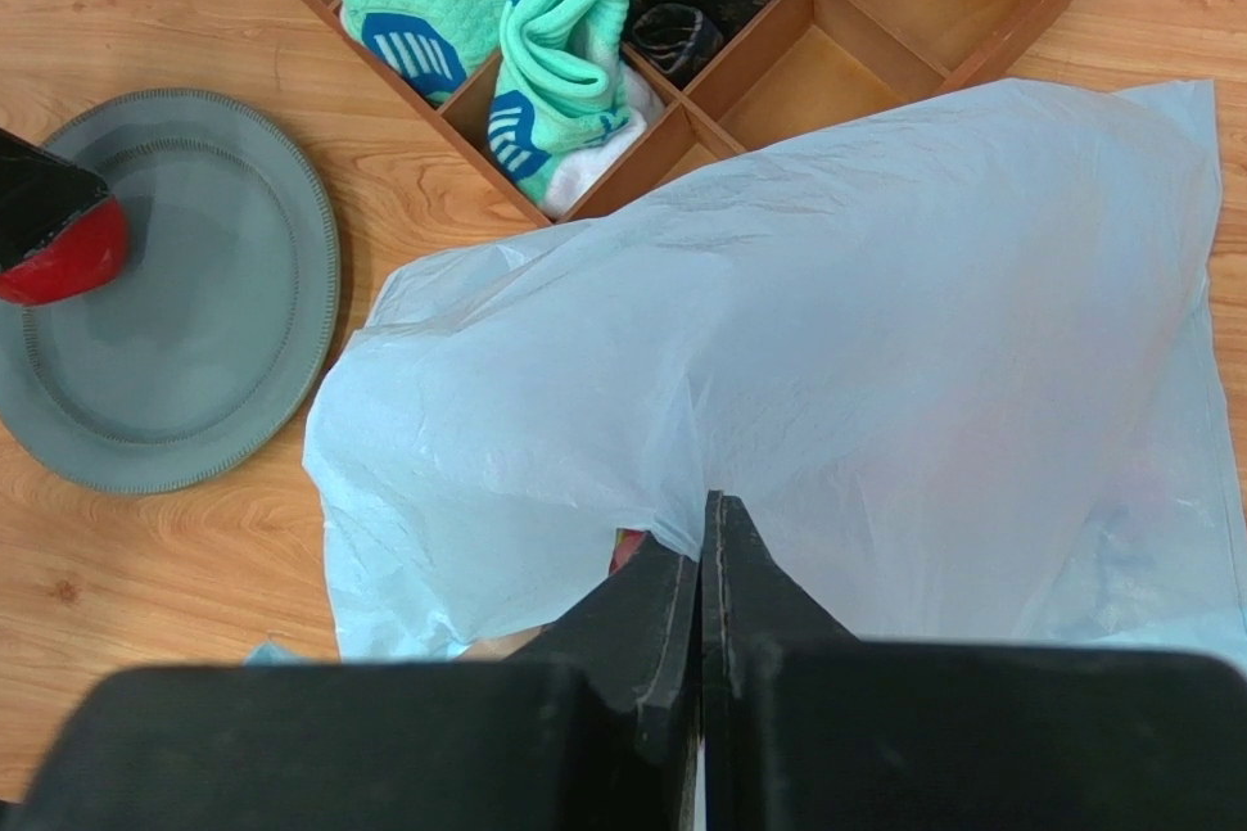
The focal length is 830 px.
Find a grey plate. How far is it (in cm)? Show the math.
Location: (149, 376)
Opposite edges: (72, 479), (256, 111)
Apparent size = √((256 − 72)² + (479 − 111)²) = 411 px
Real size ≈ 22.0 cm
Distance = focal length × real size ÷ apparent size = 830 × 22.0 ÷ 411 = 44.4 cm
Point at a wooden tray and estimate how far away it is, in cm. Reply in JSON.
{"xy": [885, 30], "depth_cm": 36.8}
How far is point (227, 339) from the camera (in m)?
0.442
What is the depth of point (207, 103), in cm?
44.6
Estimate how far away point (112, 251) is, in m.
0.436
